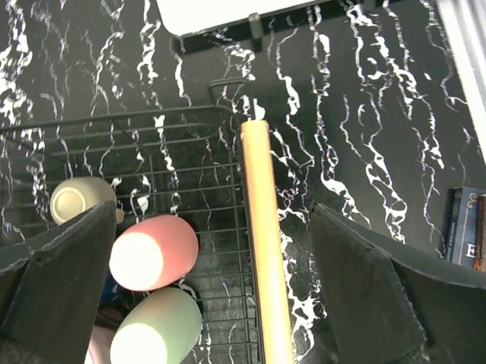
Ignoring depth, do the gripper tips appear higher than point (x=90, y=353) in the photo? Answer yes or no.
yes
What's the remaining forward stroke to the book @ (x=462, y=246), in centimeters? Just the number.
9.2
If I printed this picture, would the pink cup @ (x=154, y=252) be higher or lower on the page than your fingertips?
lower
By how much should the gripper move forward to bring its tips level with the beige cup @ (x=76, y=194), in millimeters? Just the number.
138
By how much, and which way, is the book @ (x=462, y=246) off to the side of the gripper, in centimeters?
right by 28.2
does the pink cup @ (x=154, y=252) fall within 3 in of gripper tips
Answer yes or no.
no
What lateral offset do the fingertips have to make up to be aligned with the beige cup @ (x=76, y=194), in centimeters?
left by 15.0
